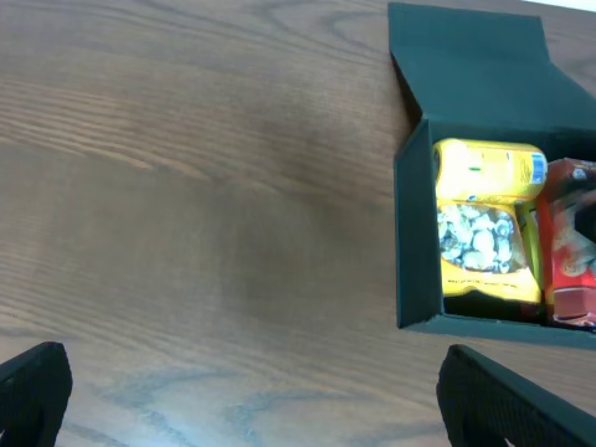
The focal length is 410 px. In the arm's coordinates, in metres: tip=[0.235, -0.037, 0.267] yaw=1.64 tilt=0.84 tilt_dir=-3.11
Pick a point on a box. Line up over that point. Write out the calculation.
Box: at (487, 88)
Going straight down, the gripper lands at: (235, 381)
Error right in the picture ~ 0.258 m
Error up in the picture ~ 0.289 m
Picture right, in the arm's axes = (cos(yaw), sin(yaw)) = (cos(1.64), sin(1.64)) = (-0.069, 0.998)
Picture up, in the arm's axes = (-sin(yaw), cos(yaw)) = (-0.998, -0.069)
Move = error right * picture right + error up * picture up = 0.258 * (-0.069, 0.998) + 0.289 * (-0.998, -0.069) = (-0.306, 0.238) m
Goal = tip + move = (0.235, -0.037) + (-0.306, 0.238) = (-0.071, 0.201) m
Length of the move = sqrt((-0.306)**2 + 0.238**2) = 0.388 m
Lined up already (within 0.02 m)? 0.388 >= 0.02, so no
